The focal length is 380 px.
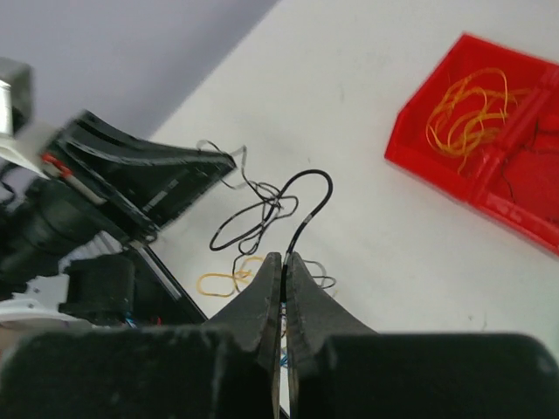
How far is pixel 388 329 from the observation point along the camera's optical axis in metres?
0.452

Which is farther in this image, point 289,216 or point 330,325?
point 289,216

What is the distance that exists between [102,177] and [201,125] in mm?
422

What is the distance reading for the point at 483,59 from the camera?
0.469 metres

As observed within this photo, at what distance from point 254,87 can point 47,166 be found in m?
0.465

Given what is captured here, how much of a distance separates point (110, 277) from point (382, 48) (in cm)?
52.5

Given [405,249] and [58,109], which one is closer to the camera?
[405,249]

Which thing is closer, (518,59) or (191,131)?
(518,59)

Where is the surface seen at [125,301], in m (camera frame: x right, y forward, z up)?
(-0.189, 0.464, -0.113)

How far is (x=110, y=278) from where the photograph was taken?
47.4cm

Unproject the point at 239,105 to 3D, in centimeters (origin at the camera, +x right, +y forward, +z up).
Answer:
(-6.9, 66.1, 18.2)

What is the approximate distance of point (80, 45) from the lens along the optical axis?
1.948 feet

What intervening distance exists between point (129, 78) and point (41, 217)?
18.51 inches

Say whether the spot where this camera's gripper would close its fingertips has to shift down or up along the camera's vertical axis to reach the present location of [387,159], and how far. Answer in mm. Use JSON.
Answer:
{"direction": "up", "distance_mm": 86}

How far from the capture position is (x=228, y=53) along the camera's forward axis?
0.741 m

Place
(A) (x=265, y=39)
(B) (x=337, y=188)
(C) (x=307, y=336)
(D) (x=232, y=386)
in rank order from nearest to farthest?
1. (D) (x=232, y=386)
2. (C) (x=307, y=336)
3. (B) (x=337, y=188)
4. (A) (x=265, y=39)

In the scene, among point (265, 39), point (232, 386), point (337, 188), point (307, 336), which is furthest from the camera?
point (265, 39)

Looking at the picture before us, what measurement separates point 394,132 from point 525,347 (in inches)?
18.63

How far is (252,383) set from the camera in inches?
1.93

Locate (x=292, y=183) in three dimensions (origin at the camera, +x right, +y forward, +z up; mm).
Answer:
(19, 570, 39)

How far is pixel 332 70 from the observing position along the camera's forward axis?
620 millimetres

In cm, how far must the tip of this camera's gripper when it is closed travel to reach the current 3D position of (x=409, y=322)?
35.5

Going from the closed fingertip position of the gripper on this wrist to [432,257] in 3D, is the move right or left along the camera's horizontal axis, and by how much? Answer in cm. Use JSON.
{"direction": "right", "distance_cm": 18.9}

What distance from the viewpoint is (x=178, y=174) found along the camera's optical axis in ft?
0.963

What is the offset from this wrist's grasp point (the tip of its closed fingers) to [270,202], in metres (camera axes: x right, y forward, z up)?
(-0.015, 0.421, 0.029)

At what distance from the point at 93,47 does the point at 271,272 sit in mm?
636

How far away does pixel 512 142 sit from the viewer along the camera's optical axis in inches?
15.80
